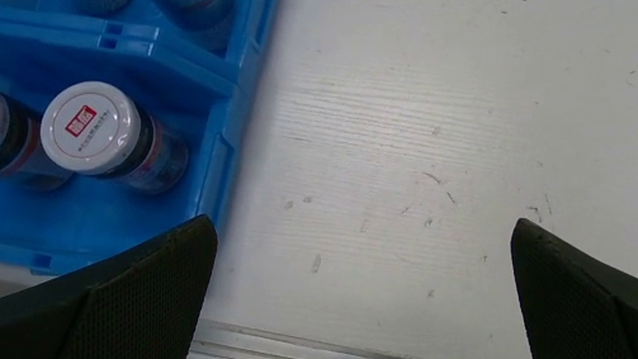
Approach-axis distance from fingertips to the blue bin at 39,46, please. [m]
0.189 m

Is the gripper currently to the right of the blue bin at 39,46, so that it must move left?
yes

